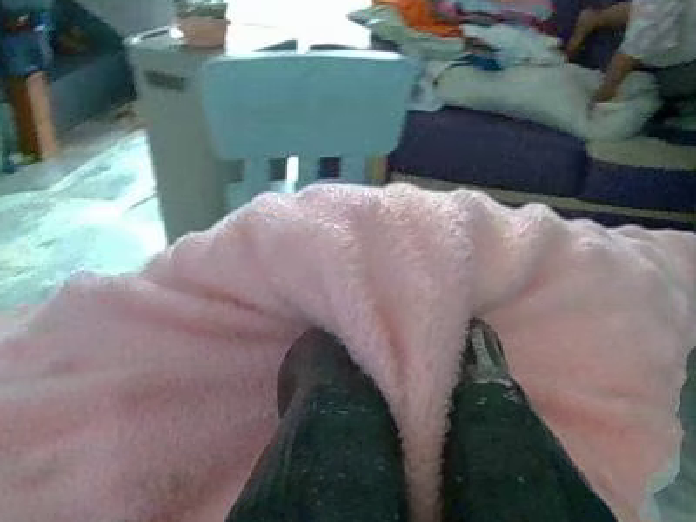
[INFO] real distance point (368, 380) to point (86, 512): 2.0 inches
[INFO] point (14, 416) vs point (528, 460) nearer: point (528, 460)
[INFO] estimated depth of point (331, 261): 3.6 inches
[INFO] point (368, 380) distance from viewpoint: 3.0 inches
